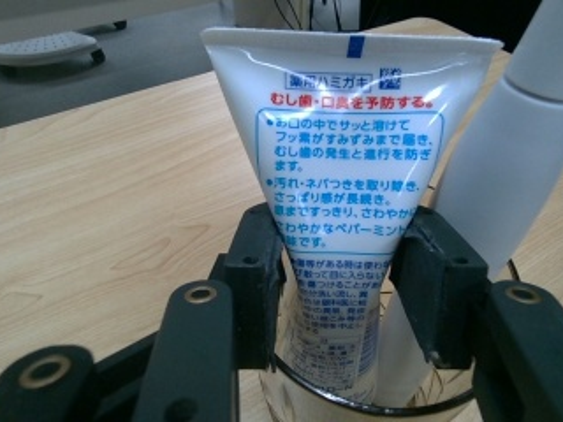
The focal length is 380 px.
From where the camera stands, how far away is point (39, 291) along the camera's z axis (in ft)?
0.710

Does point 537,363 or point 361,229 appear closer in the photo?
point 537,363

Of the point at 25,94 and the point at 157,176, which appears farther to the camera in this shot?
the point at 25,94

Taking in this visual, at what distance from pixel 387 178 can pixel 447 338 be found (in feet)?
0.116

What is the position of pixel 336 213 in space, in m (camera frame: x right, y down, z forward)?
(0.013, 0.001, 0.086)

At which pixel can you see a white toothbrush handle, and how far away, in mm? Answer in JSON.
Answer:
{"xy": [505, 176], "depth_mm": 88}

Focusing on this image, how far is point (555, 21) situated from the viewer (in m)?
0.069

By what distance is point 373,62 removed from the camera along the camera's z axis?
0.258ft

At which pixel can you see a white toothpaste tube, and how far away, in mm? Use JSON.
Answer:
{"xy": [338, 159], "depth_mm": 83}

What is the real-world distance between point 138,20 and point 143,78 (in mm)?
545

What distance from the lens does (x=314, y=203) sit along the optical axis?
0.282 feet

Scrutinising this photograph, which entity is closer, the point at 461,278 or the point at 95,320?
the point at 461,278

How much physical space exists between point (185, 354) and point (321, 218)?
4.3 cm

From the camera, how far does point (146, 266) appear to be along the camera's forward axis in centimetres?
22.7

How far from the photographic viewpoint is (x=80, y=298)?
0.213 meters

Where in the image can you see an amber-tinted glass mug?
(365,410)

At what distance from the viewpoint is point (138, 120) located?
32.7 cm

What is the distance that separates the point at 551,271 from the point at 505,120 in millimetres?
182

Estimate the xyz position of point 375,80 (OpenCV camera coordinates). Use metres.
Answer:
(0.020, -0.028, 0.079)

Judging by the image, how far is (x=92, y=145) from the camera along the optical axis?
304 millimetres
